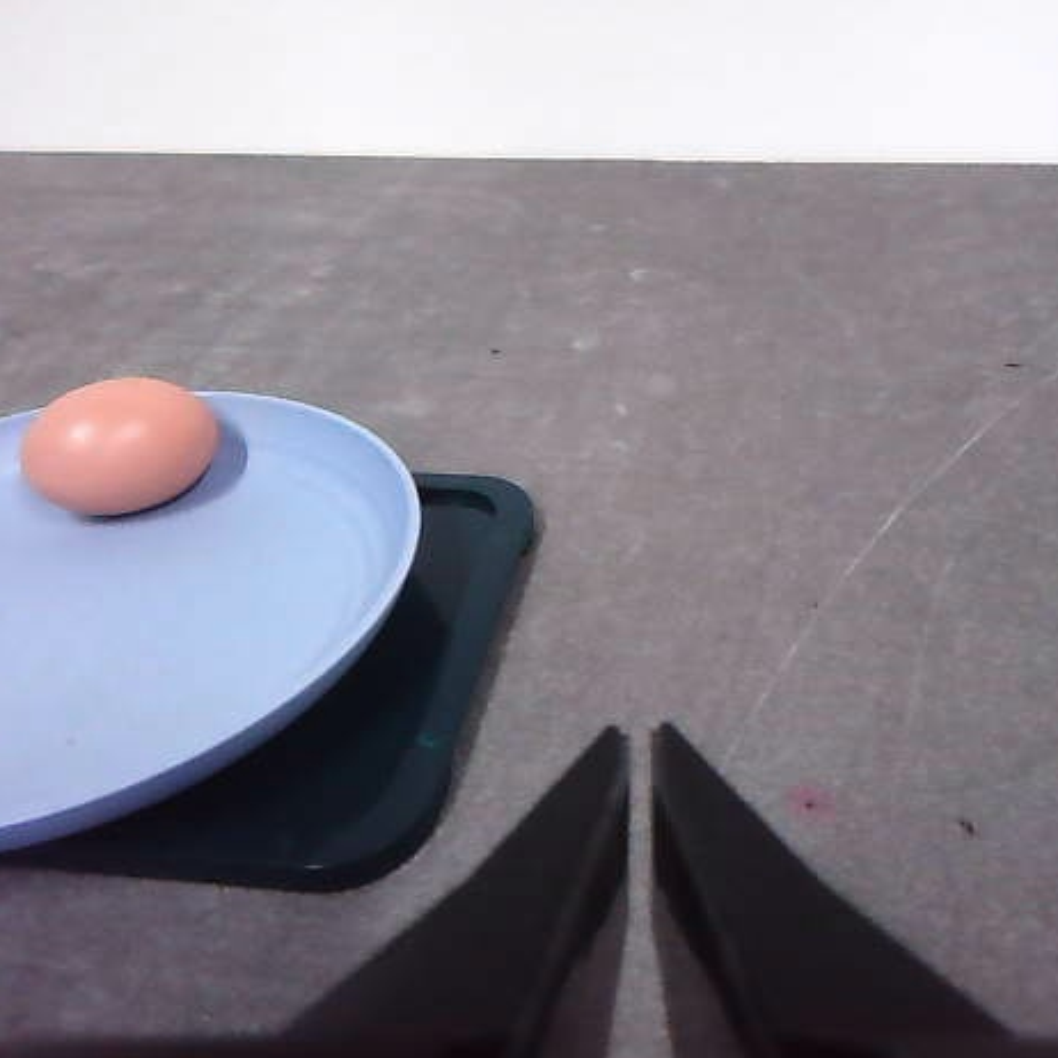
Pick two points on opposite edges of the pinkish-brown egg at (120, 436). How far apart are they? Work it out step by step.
True size ≈ 4.6 cm
Edges: (120, 379), (120, 516)
Apparent size = 516 − 379 = 137 px
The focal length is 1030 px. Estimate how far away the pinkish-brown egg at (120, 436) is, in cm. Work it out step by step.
Distance from the camera = focal length × true size / apparent size = 1030 × 4.6 / 137 = 34.6 cm
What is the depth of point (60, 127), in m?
0.718
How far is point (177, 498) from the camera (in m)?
0.352
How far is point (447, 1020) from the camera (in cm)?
6.7
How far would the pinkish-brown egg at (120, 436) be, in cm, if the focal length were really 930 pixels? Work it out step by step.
Distance from the camera = focal length × true size / apparent size = 930 × 4.6 / 137 = 31.2 cm
